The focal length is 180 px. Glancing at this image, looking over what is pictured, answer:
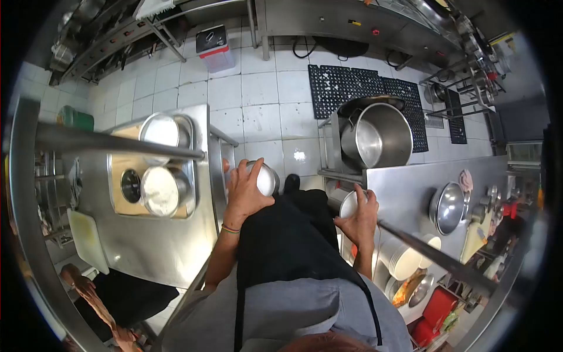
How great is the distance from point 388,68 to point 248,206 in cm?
182.5

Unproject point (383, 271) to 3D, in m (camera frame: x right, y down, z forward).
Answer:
(0.428, 0.417, 0.562)

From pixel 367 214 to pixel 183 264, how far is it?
2.140 ft

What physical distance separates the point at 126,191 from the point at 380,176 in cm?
91.5

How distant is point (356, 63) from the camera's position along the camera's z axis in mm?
1322

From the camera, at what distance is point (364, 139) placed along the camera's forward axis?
103.1 centimetres

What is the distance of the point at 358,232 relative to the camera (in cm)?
39.8

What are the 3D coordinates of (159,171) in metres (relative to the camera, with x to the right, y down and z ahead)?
(-0.352, 0.005, 0.449)

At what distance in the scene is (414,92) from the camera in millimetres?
1360

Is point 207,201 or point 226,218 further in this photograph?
point 207,201

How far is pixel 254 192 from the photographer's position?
438 mm

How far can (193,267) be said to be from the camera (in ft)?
1.836

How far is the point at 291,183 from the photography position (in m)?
1.356

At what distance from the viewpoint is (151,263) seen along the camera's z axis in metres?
0.529

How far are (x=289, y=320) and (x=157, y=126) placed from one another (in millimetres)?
555

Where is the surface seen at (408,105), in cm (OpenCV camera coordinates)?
(126.9, -62.9, 136.0)

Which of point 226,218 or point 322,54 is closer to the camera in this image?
point 226,218

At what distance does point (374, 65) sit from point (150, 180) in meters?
1.881

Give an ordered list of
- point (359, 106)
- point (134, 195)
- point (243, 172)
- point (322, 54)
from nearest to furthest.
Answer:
point (243, 172)
point (134, 195)
point (359, 106)
point (322, 54)

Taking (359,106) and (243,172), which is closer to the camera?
(243,172)

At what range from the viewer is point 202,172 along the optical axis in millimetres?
553

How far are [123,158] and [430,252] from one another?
0.943 m

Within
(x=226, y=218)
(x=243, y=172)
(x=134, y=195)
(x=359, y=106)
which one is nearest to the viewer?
(x=226, y=218)
